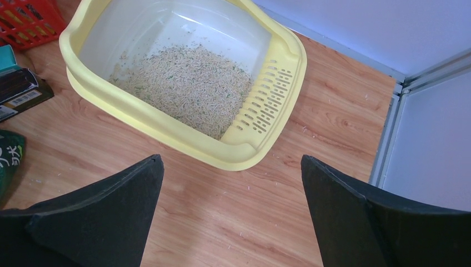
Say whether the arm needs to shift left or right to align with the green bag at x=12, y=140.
left
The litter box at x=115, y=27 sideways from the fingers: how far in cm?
21.2 to the left
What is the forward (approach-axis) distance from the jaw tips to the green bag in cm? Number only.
16.4
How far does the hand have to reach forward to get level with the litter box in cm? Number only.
34.3
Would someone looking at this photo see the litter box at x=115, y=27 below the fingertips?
no
